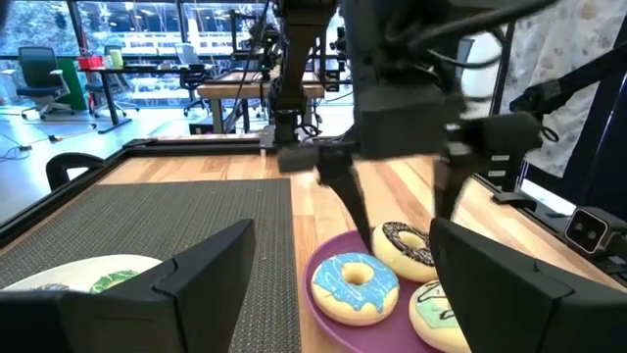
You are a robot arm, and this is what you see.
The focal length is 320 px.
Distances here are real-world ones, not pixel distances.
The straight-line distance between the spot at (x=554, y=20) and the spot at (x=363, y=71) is 2787 millimeters.
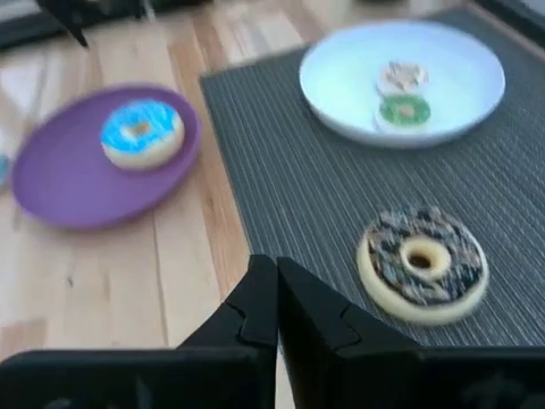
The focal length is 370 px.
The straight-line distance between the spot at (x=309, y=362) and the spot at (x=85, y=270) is 283 millimeters.
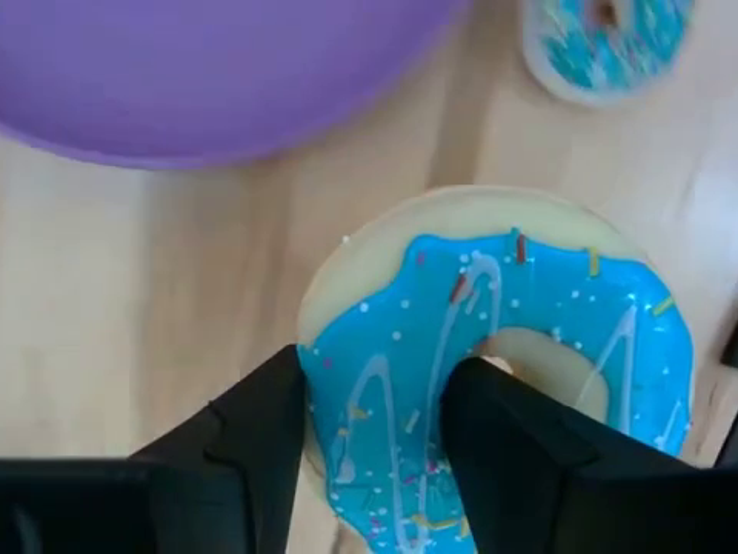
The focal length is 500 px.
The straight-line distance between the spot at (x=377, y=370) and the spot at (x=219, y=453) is 32 millimeters.
